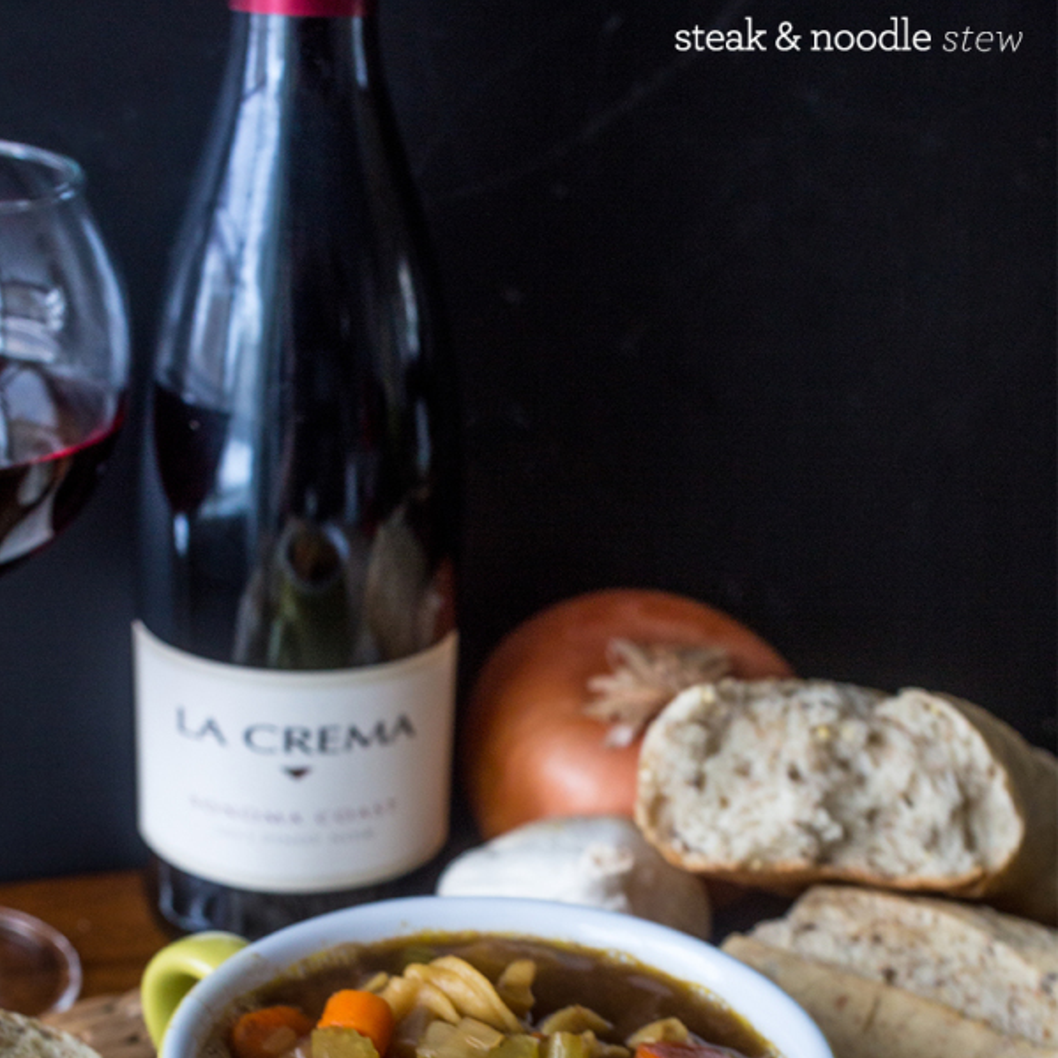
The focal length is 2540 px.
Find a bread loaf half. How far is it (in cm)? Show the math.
Location: (850, 792)
Opposite edges: (640, 762), (1057, 823)
Apparent span = sqrt((1057 - 640)^2 + (823 - 762)^2) = 421 px
Physical span: about 10.3 cm
Depth = focal length * physical span / apparent span = 2540 * 10.3 / 421 = 62.1 cm
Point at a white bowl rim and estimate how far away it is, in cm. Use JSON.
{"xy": [539, 928], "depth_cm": 55.4}
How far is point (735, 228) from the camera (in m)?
0.69
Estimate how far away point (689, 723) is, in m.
0.62
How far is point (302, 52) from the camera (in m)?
0.62
